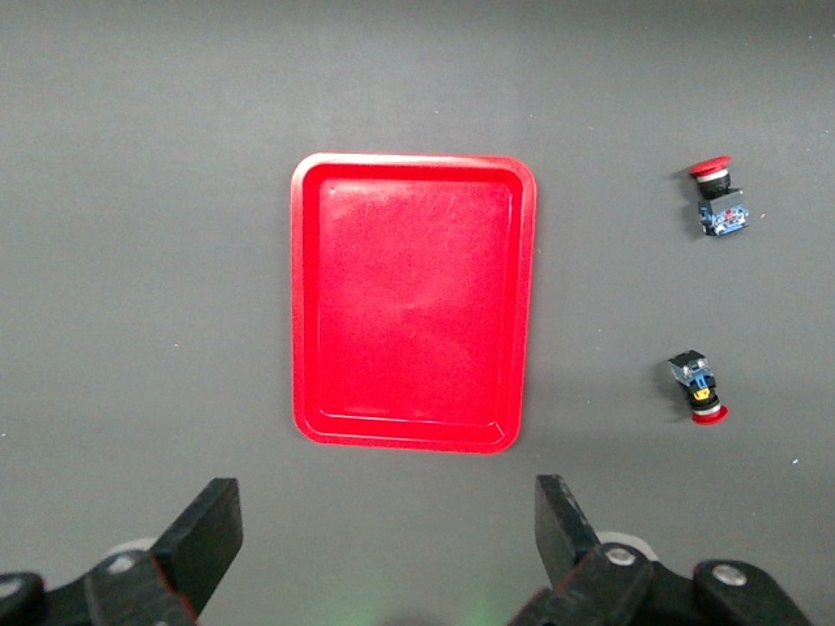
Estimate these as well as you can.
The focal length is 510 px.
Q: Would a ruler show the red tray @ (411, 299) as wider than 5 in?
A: yes
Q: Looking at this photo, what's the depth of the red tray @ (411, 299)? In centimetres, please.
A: 58.9 cm
